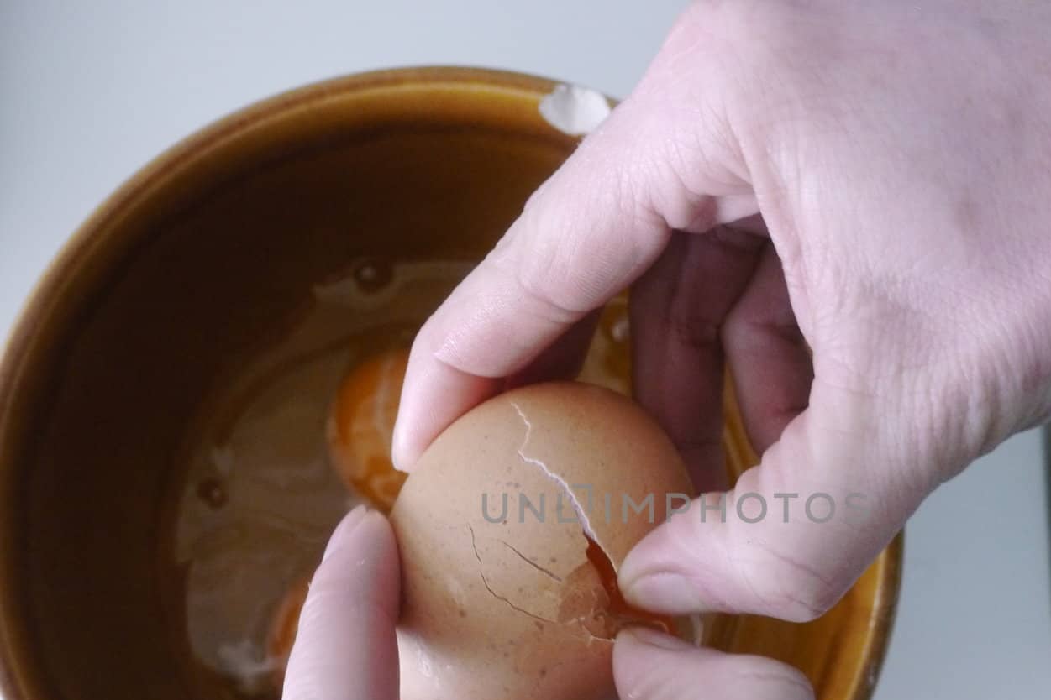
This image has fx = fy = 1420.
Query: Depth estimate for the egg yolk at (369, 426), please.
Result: 26 cm
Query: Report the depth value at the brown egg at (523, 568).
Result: 20 cm
